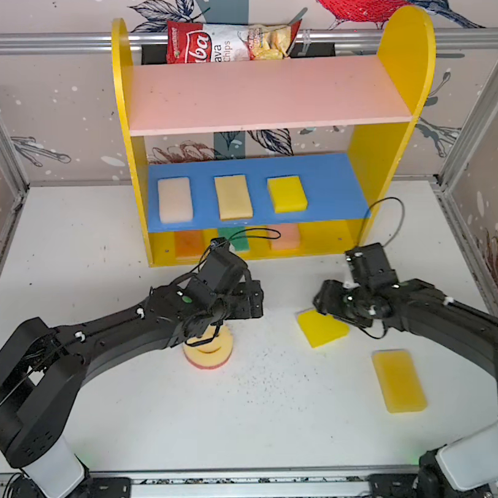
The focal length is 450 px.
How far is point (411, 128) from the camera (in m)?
0.79
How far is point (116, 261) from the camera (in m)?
1.07
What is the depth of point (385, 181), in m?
0.90
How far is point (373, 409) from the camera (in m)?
0.85
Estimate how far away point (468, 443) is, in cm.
58.5
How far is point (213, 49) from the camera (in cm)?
87.6
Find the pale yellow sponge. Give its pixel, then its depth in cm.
(235, 201), 98.0 cm
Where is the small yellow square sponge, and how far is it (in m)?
(287, 193), 0.995 m
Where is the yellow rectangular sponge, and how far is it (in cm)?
(400, 383), 87.1 cm
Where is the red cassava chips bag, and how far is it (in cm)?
(187, 42), 87.9 cm
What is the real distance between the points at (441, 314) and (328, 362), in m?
0.37
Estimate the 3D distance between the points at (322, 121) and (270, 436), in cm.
58.0
